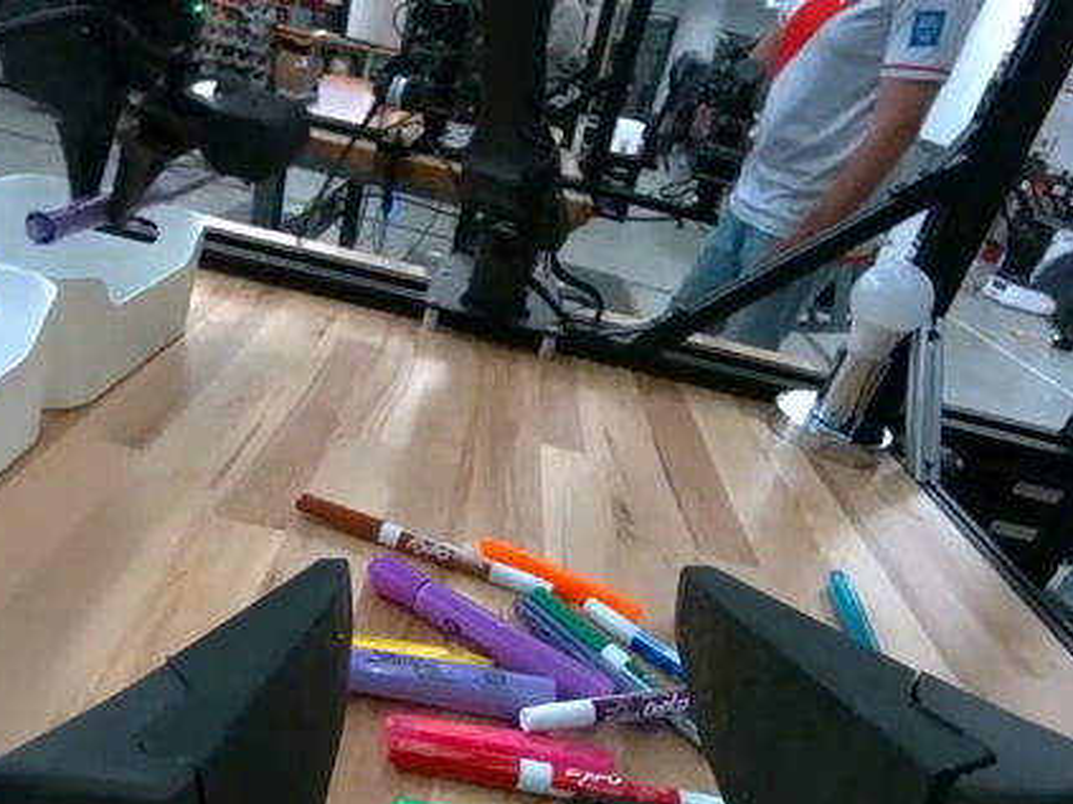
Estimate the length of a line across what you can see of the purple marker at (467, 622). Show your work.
Actual span ≈ 11.6 cm
Edges: (368, 567), (598, 696)
Span in the image = √((598 − 368)² + (696 − 567)²) = 264 px
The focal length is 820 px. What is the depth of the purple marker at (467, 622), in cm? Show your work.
Depth = focal length × actual span ÷ span in the image = 820 × 11.6 ÷ 264 = 36.0 cm
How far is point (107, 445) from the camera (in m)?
0.444
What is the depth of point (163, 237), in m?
0.599
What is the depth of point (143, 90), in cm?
40.6
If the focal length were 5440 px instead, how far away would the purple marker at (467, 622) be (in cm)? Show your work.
Depth = focal length × actual span ÷ span in the image = 5440 × 11.6 ÷ 264 = 239.0 cm
